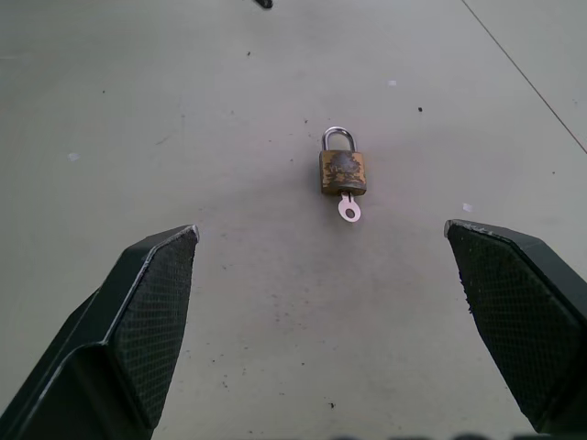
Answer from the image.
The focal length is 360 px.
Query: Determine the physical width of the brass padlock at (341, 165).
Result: Roughly 2.4 centimeters
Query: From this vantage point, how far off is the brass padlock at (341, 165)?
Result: Roughly 19.7 centimeters
